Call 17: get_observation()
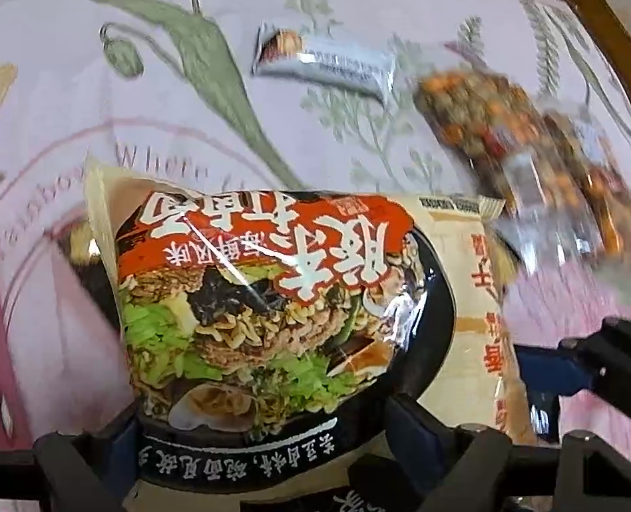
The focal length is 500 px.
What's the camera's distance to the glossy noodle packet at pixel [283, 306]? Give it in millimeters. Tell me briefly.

The depth is 119 mm.

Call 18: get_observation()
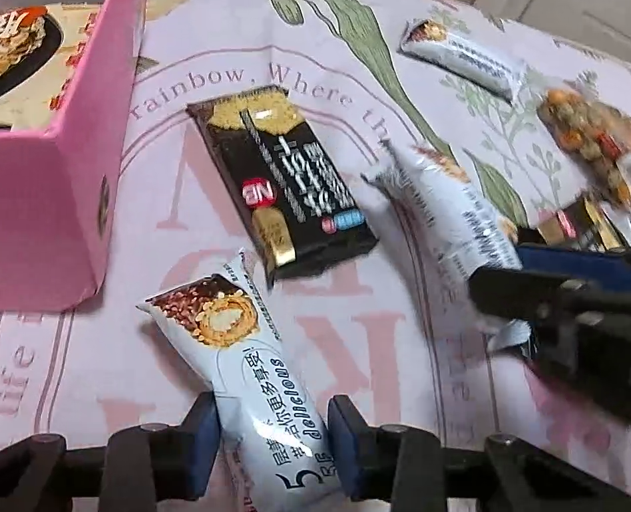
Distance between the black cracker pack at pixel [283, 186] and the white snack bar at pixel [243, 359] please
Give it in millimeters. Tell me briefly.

Somewhere around 108 mm.

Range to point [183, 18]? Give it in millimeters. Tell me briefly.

316 mm or so.

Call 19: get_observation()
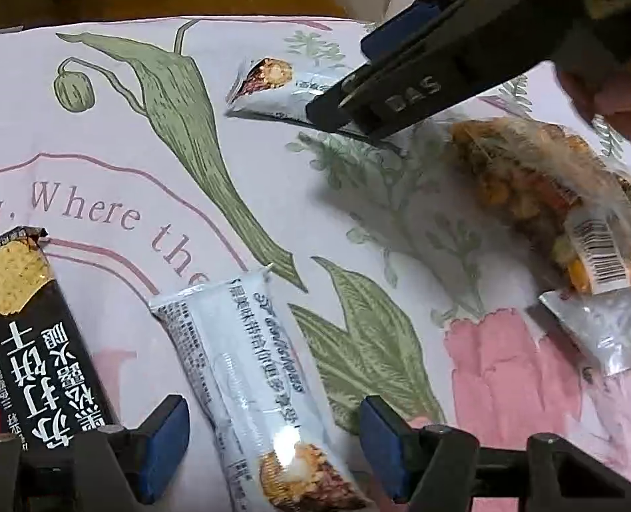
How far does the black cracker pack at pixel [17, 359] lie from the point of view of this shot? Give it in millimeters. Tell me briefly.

Maybe 144 mm.

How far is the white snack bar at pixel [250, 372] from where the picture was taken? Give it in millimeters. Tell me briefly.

It's about 151 mm away.

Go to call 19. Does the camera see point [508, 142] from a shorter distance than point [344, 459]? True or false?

False

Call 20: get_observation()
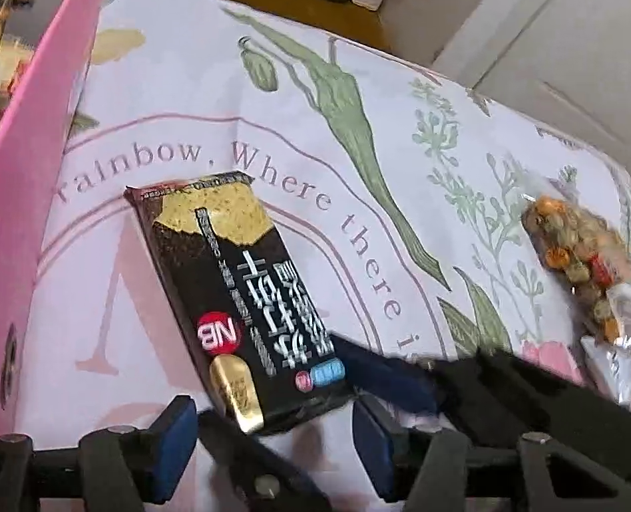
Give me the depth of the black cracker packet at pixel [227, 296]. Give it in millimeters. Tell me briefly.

Estimated at 186 mm.

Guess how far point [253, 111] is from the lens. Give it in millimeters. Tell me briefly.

It's about 272 mm away.

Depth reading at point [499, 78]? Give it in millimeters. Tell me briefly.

That's 1242 mm.

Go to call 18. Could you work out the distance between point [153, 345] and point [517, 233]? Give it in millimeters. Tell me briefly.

Looks like 179 mm.

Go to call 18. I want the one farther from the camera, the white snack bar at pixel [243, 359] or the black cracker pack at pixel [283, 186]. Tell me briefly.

The black cracker pack is farther.

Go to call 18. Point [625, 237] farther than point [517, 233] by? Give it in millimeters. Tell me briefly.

48 mm, approximately.

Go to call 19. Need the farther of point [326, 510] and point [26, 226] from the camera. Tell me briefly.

Point [26, 226].

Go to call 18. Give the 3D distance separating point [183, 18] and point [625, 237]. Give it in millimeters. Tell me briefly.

About 336 mm, straight-line.

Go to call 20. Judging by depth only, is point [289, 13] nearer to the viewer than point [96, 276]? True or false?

False

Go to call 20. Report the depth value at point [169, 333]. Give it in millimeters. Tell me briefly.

Estimated at 183 mm.

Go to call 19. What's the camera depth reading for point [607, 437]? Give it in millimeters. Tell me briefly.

Approximately 187 mm.

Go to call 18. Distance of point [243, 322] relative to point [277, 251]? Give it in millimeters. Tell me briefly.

~65 mm

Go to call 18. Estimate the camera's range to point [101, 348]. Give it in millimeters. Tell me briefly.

Roughly 188 mm.

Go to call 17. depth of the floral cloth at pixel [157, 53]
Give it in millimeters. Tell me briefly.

About 309 mm from the camera.

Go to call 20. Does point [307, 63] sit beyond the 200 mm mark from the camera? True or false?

True

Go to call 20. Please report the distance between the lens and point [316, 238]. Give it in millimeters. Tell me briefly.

Roughly 237 mm from the viewpoint.

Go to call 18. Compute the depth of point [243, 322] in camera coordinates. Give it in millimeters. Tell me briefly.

About 160 mm.

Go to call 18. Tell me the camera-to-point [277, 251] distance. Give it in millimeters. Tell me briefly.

Somewhere near 220 mm.

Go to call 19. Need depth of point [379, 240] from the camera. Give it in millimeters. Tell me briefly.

The depth is 224 mm.

